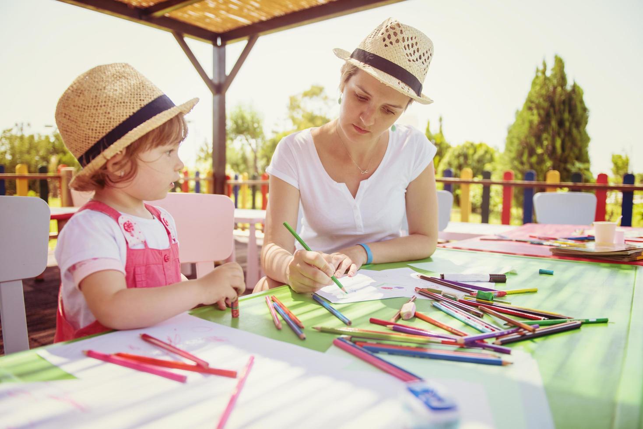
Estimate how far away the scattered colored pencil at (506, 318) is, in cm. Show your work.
Opposite edges: (478, 307), (534, 331)
Physical span across the line of sight ≈ 11.9 cm
Span in the image = √((534 - 478)² + (331 - 307)²) = 61 px
Focal length ≈ 430 px
Distance from the camera = focal length × physical span / span in the image = 430 × 11.9 / 61 = 83.9 cm
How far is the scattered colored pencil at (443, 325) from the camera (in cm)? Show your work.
Opposite edges: (414, 313), (464, 336)
Physical span across the line of sight ≈ 10.4 cm
Span in the image = √((464 - 414)² + (336 - 313)²) = 55 px
Distance from the camera = focal length × physical span / span in the image = 430 × 10.4 / 55 = 81.3 cm
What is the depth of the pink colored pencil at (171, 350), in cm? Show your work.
Opposite edges: (140, 334), (209, 366)
Physical span across the line of sight ≈ 12.0 cm
Span in the image = √((209 - 140)² + (366 - 334)²) = 76 px
Distance from the camera = focal length × physical span / span in the image = 430 × 12.0 / 76 = 67.9 cm
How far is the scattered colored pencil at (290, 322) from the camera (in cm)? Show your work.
Opposite edges: (273, 302), (305, 339)
Physical span across the line of sight ≈ 9.3 cm
Span in the image = √((305 - 273)² + (339 - 302)²) = 49 px
Distance from the camera = focal length × physical span / span in the image = 430 × 9.3 / 49 = 81.6 cm
